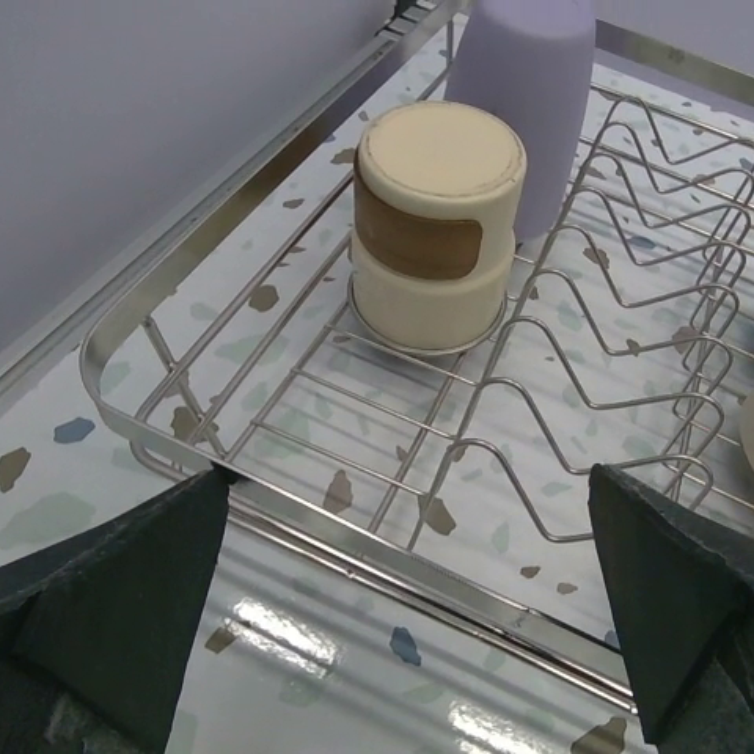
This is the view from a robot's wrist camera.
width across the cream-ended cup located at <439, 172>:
56 mm
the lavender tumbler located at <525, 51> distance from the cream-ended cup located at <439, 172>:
85 mm
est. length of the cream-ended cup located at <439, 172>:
93 mm
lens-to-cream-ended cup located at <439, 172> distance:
203 mm
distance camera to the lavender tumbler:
246 mm
